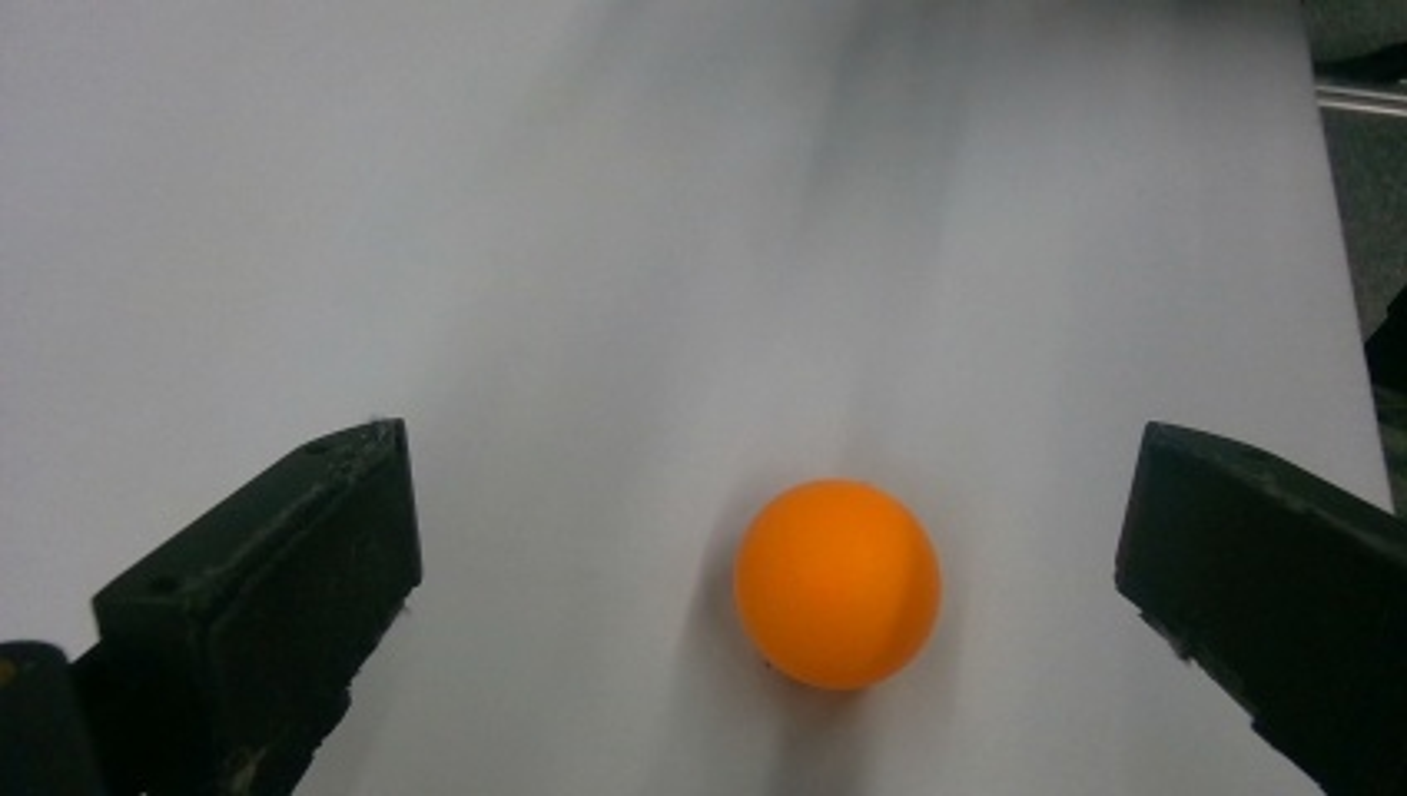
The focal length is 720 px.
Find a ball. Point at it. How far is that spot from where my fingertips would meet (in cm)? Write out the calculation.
Where the fingertips would meet: at (765, 446), depth: about 11.4 cm
Ball: at (841, 585), depth: about 13.2 cm
Forward = object depth - fingertip depth = 13.2 - 11.4 = 1.8 cm
Right of the fingertips: about 1.6 cm
Down from the fingertips: about 2.7 cm
Distance = sqrt(forward^2 + right^2 + down^2) = sqrt(1.8^2 + 1.6^2 + 2.7^2) = 3.6 cm
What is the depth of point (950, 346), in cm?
19.6
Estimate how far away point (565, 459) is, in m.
0.189
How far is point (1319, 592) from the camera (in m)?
0.065
